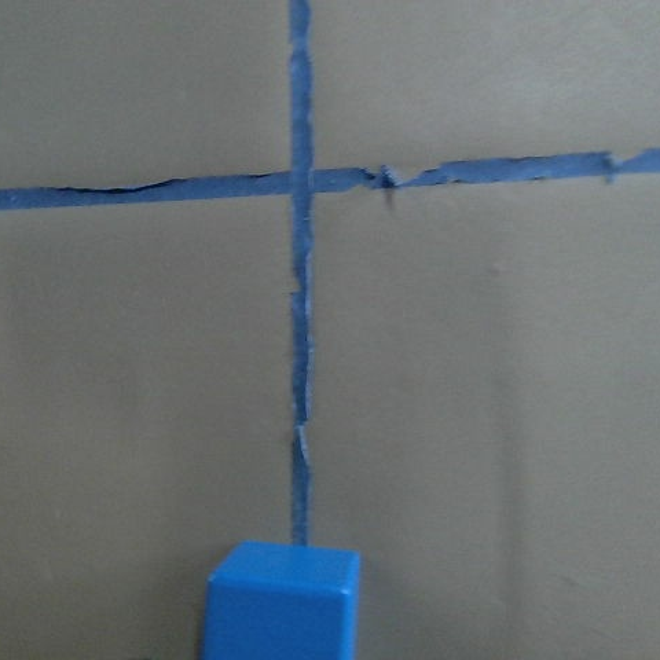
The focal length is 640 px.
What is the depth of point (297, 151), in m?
0.277
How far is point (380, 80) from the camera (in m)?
0.273
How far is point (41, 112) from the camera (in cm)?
29.7
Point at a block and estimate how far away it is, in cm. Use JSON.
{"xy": [282, 601], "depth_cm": 21.6}
